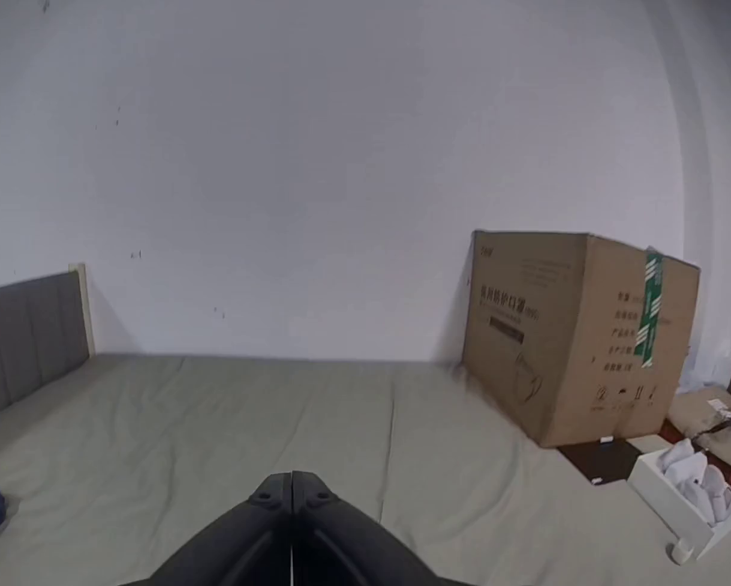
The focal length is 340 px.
The spot at pixel (211,182) is how far from the camera? Use a full sentence.
Answer:
The z-distance from the camera to the spot at pixel (211,182) is 1.071 meters.
the spot at pixel (28,489) or the spot at pixel (189,260) nearer to camera
Use a full sentence.
Answer:
In the comparison between the spot at pixel (28,489) and the spot at pixel (189,260), the closer to the camera is the spot at pixel (28,489).
depth check: the spot at pixel (431,511) vs the spot at pixel (71,116), which is farther
Use a full sentence.
Answer:
Seen from the camera, of the spot at pixel (431,511) and the spot at pixel (71,116) the further one is the spot at pixel (71,116).
If you stretched a string from the spot at pixel (431,511) straight to the spot at pixel (189,260), how long would it be? Use a full sentence.
Answer:
The Euclidean distance from the spot at pixel (431,511) to the spot at pixel (189,260) measures 1.076 meters.
depth of the spot at pixel (50,236)
Use a full sentence.
Answer:
In camera coordinates, the spot at pixel (50,236) has a depth of 0.979 meters.
distance camera the spot at pixel (462,266)
Use a full sentence.
Answer:
The spot at pixel (462,266) sits 1.233 meters from the camera.
